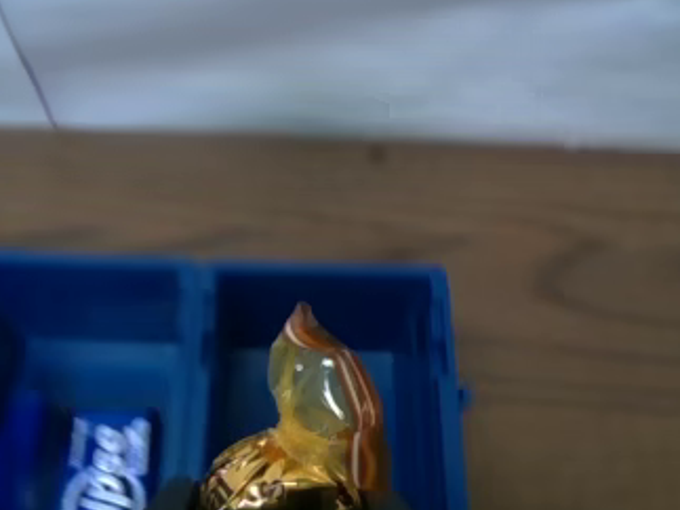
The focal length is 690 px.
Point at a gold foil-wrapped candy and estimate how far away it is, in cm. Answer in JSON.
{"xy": [283, 485], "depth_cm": 8.4}
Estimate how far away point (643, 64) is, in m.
0.317
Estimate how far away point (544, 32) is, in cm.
29.8
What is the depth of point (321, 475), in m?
0.085
